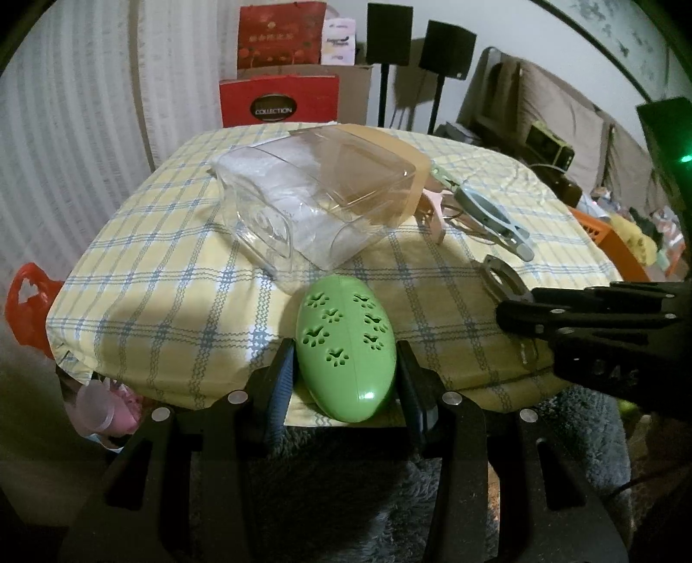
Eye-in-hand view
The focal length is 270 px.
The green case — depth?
It's about 99 millimetres away.
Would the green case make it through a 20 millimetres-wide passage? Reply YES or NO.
NO
